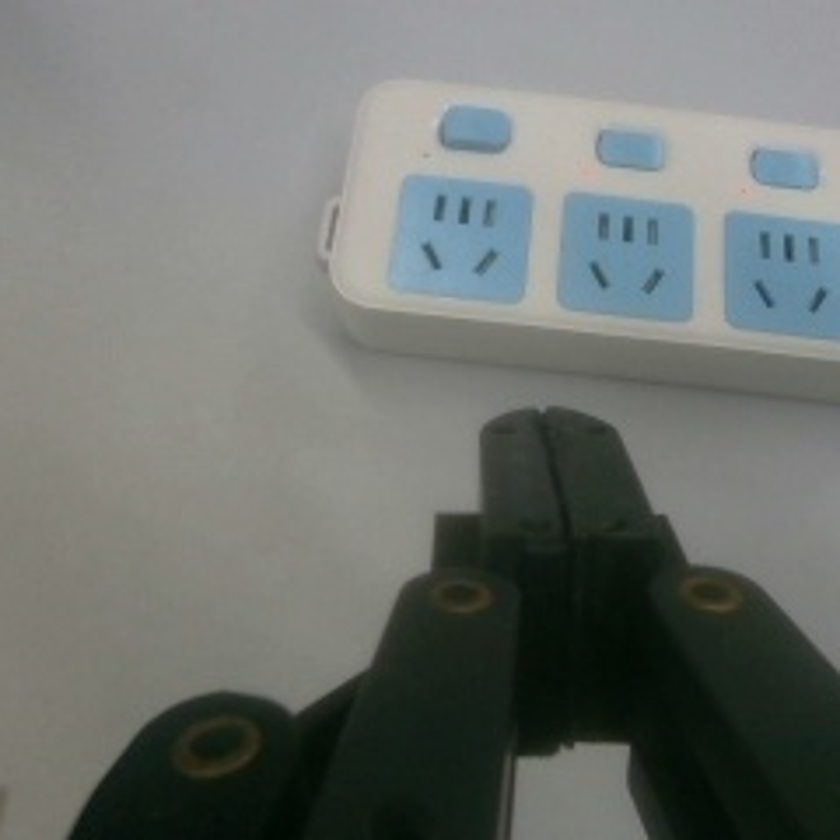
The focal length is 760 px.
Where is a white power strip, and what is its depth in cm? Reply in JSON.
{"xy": [572, 236], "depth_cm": 19.5}
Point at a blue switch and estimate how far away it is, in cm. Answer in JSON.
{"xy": [474, 127], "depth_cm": 20.2}
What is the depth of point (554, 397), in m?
0.213
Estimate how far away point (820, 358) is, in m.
0.190
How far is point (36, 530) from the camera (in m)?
0.194
